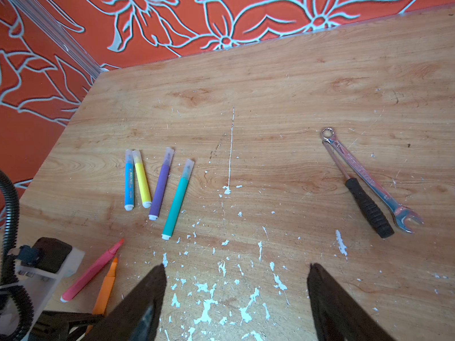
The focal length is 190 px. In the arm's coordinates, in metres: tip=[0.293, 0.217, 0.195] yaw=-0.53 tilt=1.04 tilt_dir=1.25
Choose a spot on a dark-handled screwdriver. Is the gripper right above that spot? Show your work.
Dark-handled screwdriver: pixel (371, 211)
Going straight down, the gripper lands at: (282, 280)
Error right in the picture ≈ 0.115 m
Error up in the picture ≈ 0.066 m
Picture right, in the arm's axes = (cos(yaw), sin(yaw)) = (cos(-0.53), sin(-0.53)) = (0.863, -0.506)
Picture up, in the arm's axes = (-sin(yaw), cos(yaw)) = (0.506, 0.863)
Move = error right · picture right + error up · picture up = 0.115 · (0.863, -0.506) + 0.066 · (0.506, 0.863) = (0.133, -0.001) m
Goal = tip + move = (0.293, 0.217) + (0.133, -0.001) = (0.426, 0.216) m
Length of the move = √(0.133² + (-0.001)²) = 0.133 m
Lined up (within 0.02 m)? 0.133 ≥ 0.02, so no
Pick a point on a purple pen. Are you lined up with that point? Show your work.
Purple pen: pixel (162, 179)
Going straight down, the gripper lands at: (282, 280)
Error right in the picture ≈ -0.200 m
Error up in the picture ≈ 0.157 m
Picture right, in the arm's axes = (cos(yaw), sin(yaw)) = (cos(-0.53), sin(-0.53)) = (0.863, -0.506)
Picture up, in the arm's axes = (-sin(yaw), cos(yaw)) = (0.506, 0.863)
Move = error right · picture right + error up · picture up = -0.200 · (0.863, -0.506) + 0.157 · (0.506, 0.863) = (-0.093, 0.237) m
Goal = tip + move = (0.293, 0.217) + (-0.093, 0.237) = (0.200, 0.454) m
Length of the move = √((-0.093)² + 0.237²) = 0.255 m
Lined up (within 0.02 m)? 0.255 ≥ 0.02, so no
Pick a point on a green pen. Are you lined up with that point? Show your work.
Green pen: pixel (183, 182)
Going straight down, the gripper lands at: (282, 280)
Error right in the picture ≈ -0.153 m
Error up in the picture ≈ 0.143 m
Picture right, in the arm's axes = (cos(yaw), sin(yaw)) = (cos(-0.53), sin(-0.53)) = (0.863, -0.506)
Picture up, in the arm's axes = (-sin(yaw), cos(yaw)) = (0.506, 0.863)
Move = error right · picture right + error up · picture up = -0.153 · (0.863, -0.506) + 0.143 · (0.506, 0.863) = (-0.060, 0.201) m
Goal = tip + move = (0.293, 0.217) + (-0.060, 0.201) = (0.233, 0.418) m
Length of the move = √((-0.060)² + 0.201²) = 0.210 m
Lined up (within 0.02 m)? 0.210 ≥ 0.02, so no
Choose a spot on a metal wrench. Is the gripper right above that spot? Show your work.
Metal wrench: pixel (401, 212)
Going straight down, the gripper lands at: (282, 280)
Error right in the picture ≈ 0.150 m
Error up in the picture ≈ 0.065 m
Picture right, in the arm's axes = (cos(yaw), sin(yaw)) = (cos(-0.53), sin(-0.53)) = (0.863, -0.506)
Picture up, in the arm's axes = (-sin(yaw), cos(yaw)) = (0.506, 0.863)
Move = error right · picture right + error up · picture up = 0.150 · (0.863, -0.506) + 0.065 · (0.506, 0.863) = (0.162, -0.020) m
Goal = tip + move = (0.293, 0.217) + (0.162, -0.020) = (0.455, 0.197) m
Length of the move = √(0.162² + (-0.020)²) = 0.163 m
Lined up (within 0.02 m)? 0.163 ≥ 0.02, so no
